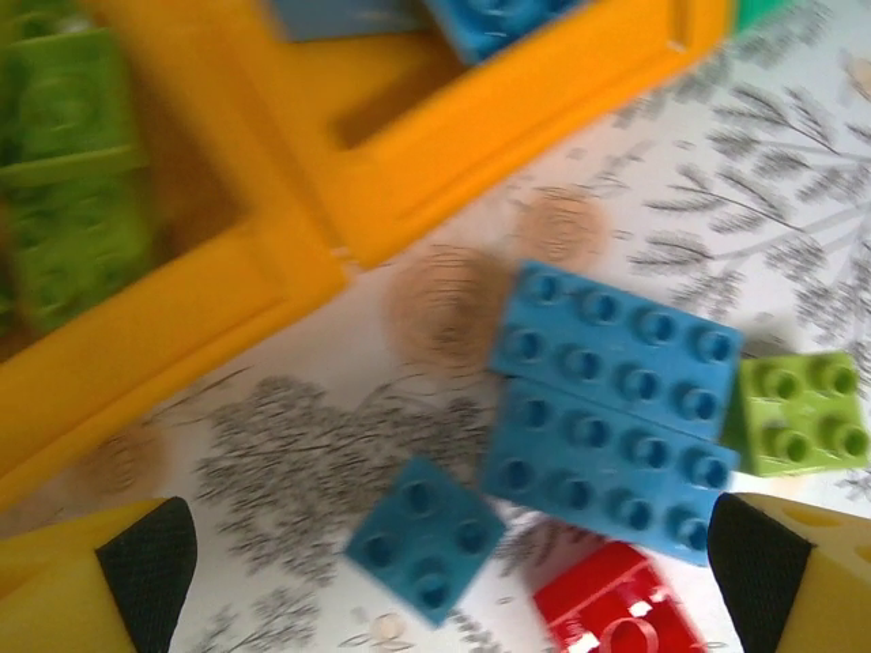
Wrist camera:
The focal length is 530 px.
**Question:** The blue lego at (615,475): left or right of the hand?
**Answer:** Right

**Question:** Is the blue brick at (430,533) beyond where the jaws end up after a 1.4 cm advance along their pointing direction?
**Answer:** Yep

**Question:** Q: lateral offset of the lime brick at (794,421) from the end effector's fingertips. A rough figure will do.
**Answer:** Right 9 cm

**Question:** if the hand moves 1.7 cm straight ahead, does it still fall short of the blue lego at (615,475)
**Answer:** Yep

